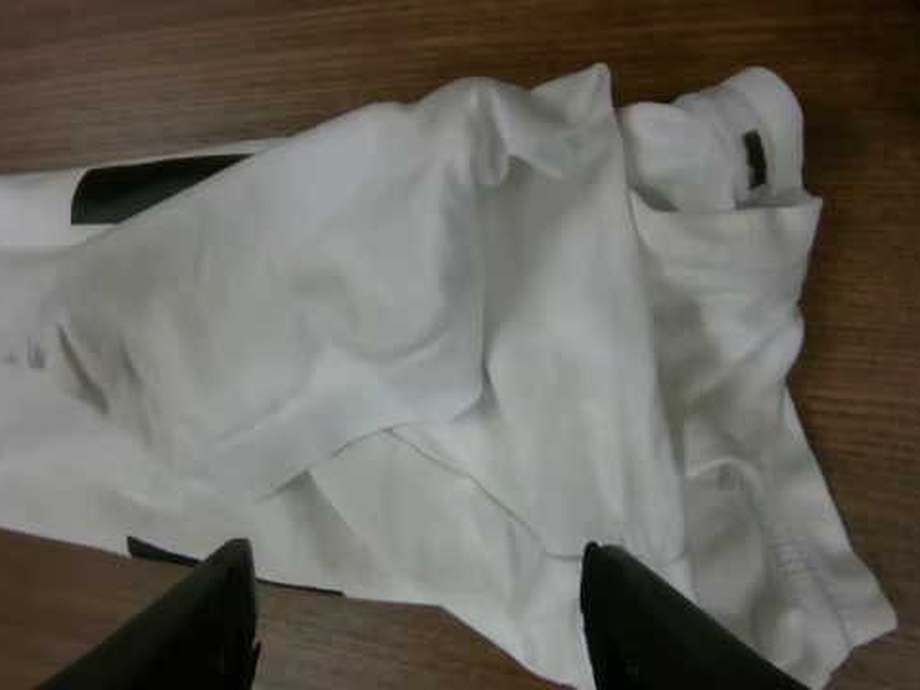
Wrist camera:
**Question:** What's the range from the camera to the white cloth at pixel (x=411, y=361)?
**Answer:** 16.7 cm

**Question:** Work out how far left or right the white cloth is from the claw.
**Answer:** 0.6 cm left

